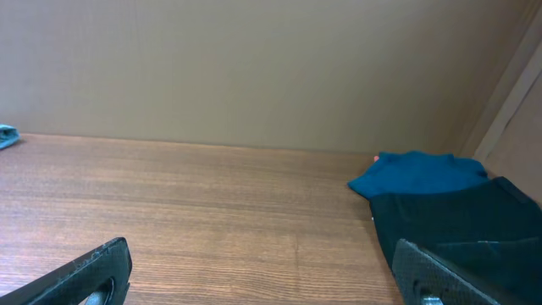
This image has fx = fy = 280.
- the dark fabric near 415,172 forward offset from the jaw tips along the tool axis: 33.9 cm
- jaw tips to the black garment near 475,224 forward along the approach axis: 23.5 cm
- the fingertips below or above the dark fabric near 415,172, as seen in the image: below
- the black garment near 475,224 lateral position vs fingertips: right: 28.8 cm
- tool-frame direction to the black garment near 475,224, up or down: down
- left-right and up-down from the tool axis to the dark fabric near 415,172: right: 24.8 cm, down: 15.4 cm
